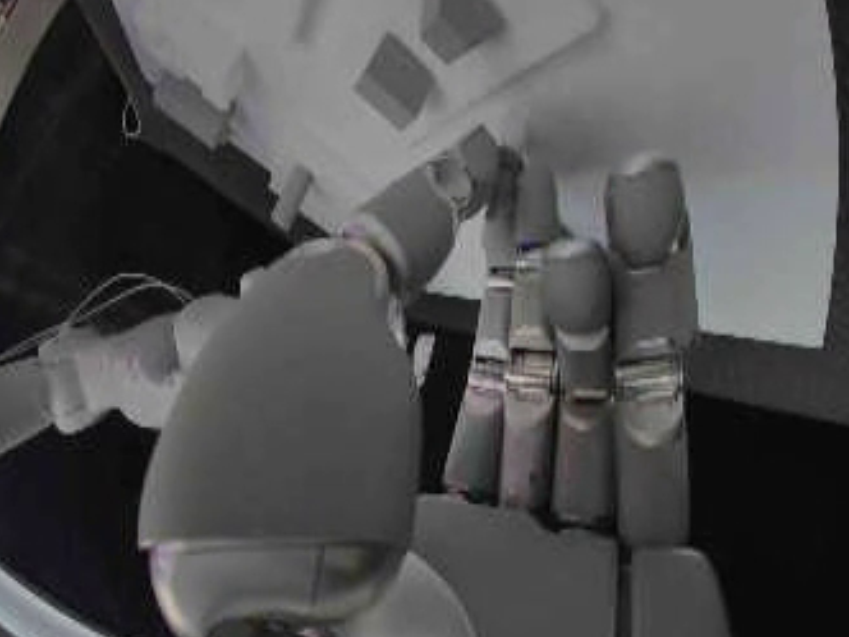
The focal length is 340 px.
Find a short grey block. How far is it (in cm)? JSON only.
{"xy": [395, 80], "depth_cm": 10.0}
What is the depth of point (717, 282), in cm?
12.5
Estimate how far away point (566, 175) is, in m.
0.128
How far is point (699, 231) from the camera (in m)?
0.110
